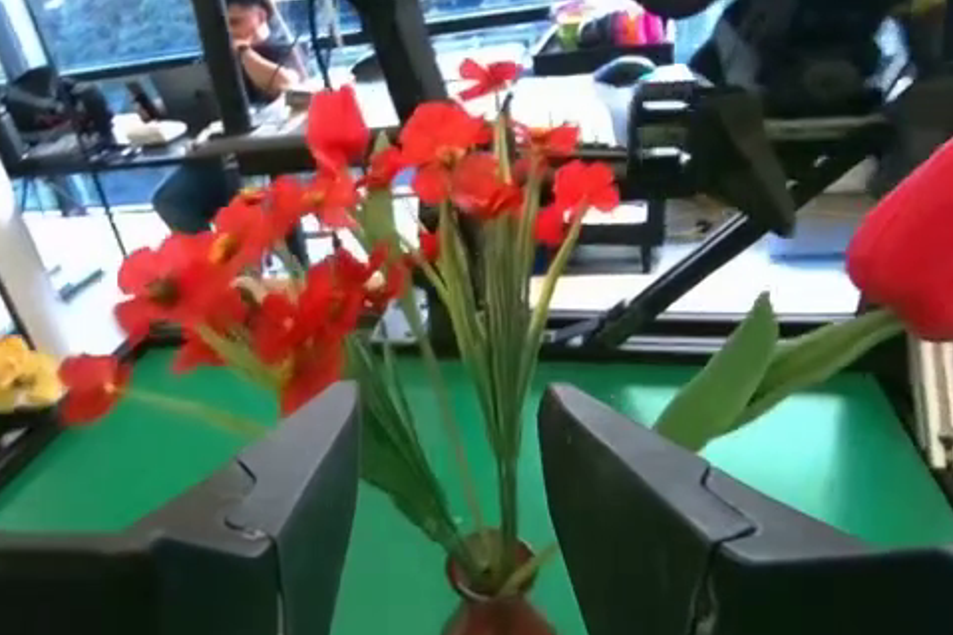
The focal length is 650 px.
Centering the claw on the vase at (496, 624) means moving it 38 mm right and 190 mm down.
The forward offset of the vase at (496, 624) from the gripper's fingertips along the gripper's pointing direction is 135 mm.
